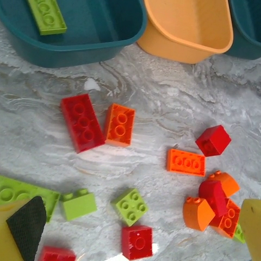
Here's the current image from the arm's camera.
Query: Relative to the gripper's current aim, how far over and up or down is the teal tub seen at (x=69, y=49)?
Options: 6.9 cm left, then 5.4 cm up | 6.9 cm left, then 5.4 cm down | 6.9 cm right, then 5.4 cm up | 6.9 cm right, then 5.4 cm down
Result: 6.9 cm left, then 5.4 cm up
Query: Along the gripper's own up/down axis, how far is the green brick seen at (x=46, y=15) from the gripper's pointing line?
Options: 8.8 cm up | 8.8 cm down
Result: 8.8 cm up
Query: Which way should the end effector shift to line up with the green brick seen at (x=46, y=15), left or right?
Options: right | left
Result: left
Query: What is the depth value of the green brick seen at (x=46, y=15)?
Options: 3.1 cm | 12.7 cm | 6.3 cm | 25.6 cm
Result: 25.6 cm
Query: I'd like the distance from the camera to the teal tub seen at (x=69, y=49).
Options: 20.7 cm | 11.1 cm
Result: 20.7 cm
